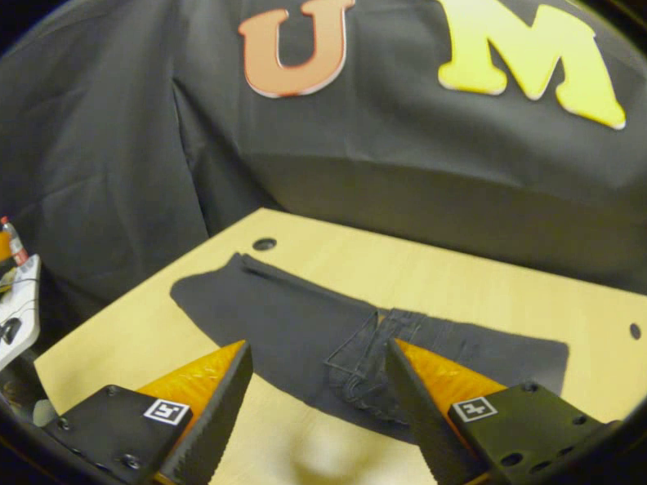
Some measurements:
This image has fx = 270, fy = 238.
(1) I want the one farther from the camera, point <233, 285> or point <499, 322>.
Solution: point <233, 285>
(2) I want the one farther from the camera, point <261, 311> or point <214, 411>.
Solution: point <261, 311>
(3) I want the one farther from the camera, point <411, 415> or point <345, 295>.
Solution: point <345, 295>
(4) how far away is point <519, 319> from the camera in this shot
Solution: 32.3 centimetres
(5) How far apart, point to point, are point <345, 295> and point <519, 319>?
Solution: 30.1 centimetres
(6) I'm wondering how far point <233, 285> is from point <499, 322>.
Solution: 45.3 centimetres
